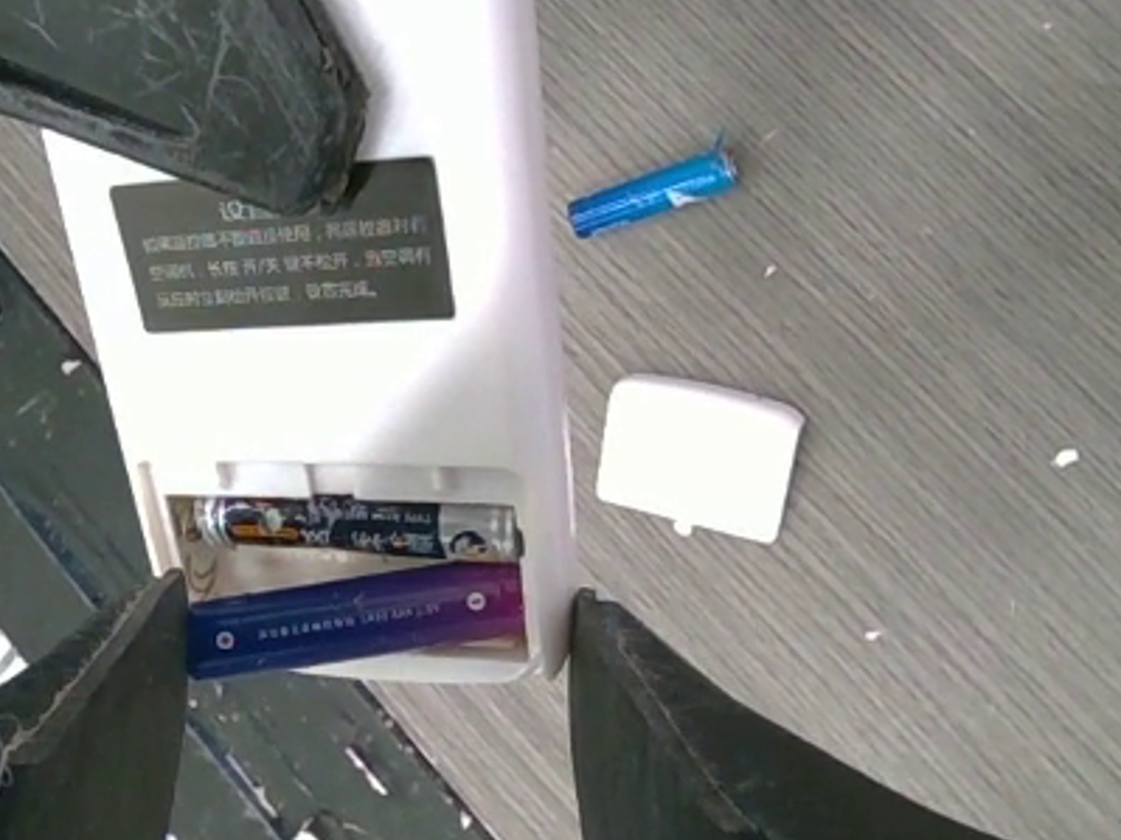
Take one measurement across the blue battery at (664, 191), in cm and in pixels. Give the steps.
Real span: about 4.2 cm
Edges: (575, 225), (735, 165)
Span in pixels = sqrt((735 - 575)^2 + (225 - 165)^2) = 171 px
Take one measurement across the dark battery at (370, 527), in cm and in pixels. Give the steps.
Real span: about 4.2 cm
Edges: (186, 519), (520, 535)
Span in pixels = sqrt((520 - 186)^2 + (535 - 519)^2) = 334 px
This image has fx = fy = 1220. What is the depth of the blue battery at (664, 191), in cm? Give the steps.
Depth = focal length * real span / span in pixels = 1220 * 4.2 / 171 = 30.0 cm
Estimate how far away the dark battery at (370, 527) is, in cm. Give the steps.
Depth = focal length * real span / span in pixels = 1220 * 4.2 / 334 = 15.3 cm
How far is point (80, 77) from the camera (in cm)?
11.2
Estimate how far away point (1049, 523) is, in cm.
28.3
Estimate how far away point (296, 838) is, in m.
0.398
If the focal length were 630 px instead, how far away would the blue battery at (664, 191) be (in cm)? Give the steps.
Depth = focal length * real span / span in pixels = 630 * 4.2 / 171 = 15.5 cm
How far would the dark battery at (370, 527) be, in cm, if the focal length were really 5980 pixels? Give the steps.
Depth = focal length * real span / span in pixels = 5980 * 4.2 / 334 = 75.2 cm
